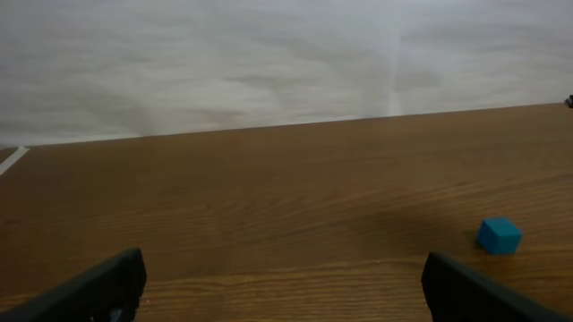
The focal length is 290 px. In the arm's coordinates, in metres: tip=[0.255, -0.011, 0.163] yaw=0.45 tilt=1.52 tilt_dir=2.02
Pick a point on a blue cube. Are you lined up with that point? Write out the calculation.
Blue cube: at (499, 234)
Where the gripper would land if lowered vertically: below the image
Offset right in the image ≈ 0.206 m
Offset up in the image ≈ 0.166 m
Image right, in the arm's axes = (cos(yaw), sin(yaw)) = (cos(0.45), sin(0.45)) = (0.900, 0.435)
Image up, in the arm's axes = (-sin(yaw), cos(yaw)) = (-0.435, 0.900)
Move = offset right × image right + offset up × image up = 0.206 × (0.900, 0.435) + 0.166 × (-0.435, 0.900) = (0.113, 0.239) m
Target = tip + move = (0.255, -0.011) + (0.113, 0.239) = (0.368, 0.228) m
Length of the move = √(0.113² + 0.239²) = 0.264 m
Lined up (within 0.02 m)? 0.264 ≥ 0.02, so no
